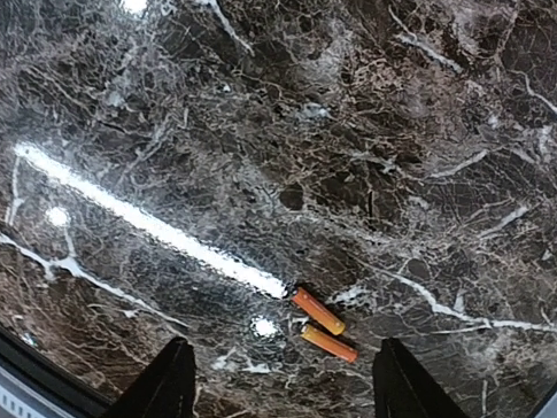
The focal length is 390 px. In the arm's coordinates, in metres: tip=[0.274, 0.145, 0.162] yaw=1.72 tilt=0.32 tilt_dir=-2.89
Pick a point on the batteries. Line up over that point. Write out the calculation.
Batteries: at (324, 325)
Going straight down, the gripper lands at: (295, 208)
Error right in the image ≈ 0.019 m
Error up in the image ≈ -0.080 m
Image right, in the arm's axes = (cos(yaw), sin(yaw)) = (cos(1.72), sin(1.72)) = (-0.149, 0.989)
Image up, in the arm's axes = (-sin(yaw), cos(yaw)) = (-0.989, -0.149)
Move = error right × image right + error up × image up = 0.019 × (-0.149, 0.989) + (-0.080) × (-0.989, -0.149) = (0.076, 0.031) m
New position = tip + move = (0.274, 0.145) + (0.076, 0.031) = (0.350, 0.176) m
Distance to move = √(0.076² + 0.031²) = 0.082 m
Lined up before moving (within 0.02 m)? 0.082 ≥ 0.02, so no
